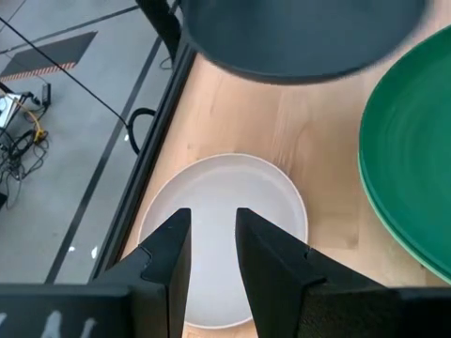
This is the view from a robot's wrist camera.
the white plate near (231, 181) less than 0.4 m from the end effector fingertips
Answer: Yes
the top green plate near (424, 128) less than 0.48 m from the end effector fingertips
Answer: Yes
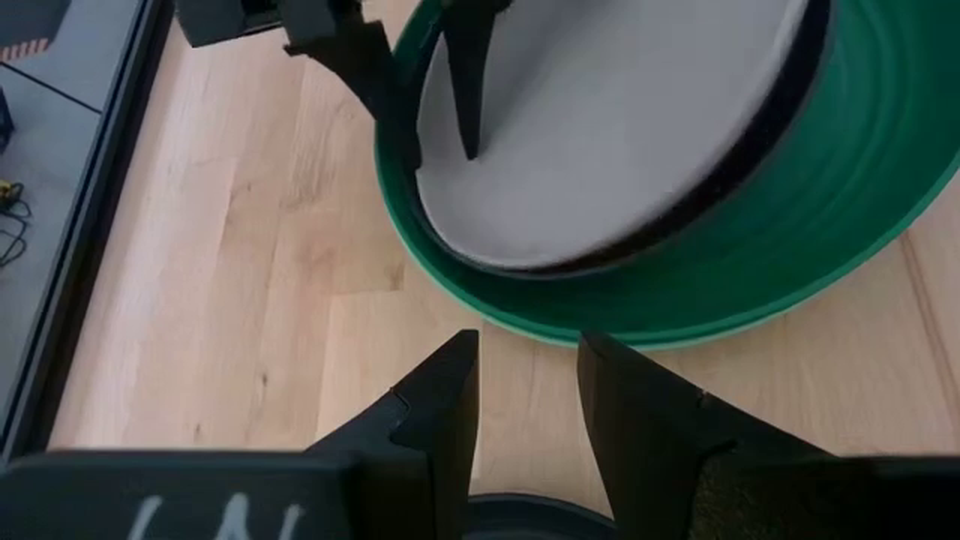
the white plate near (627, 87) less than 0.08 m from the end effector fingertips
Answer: No
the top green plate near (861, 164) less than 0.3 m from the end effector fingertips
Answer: Yes
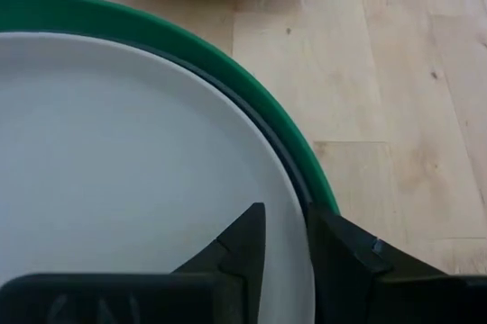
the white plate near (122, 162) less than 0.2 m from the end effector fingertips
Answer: Yes
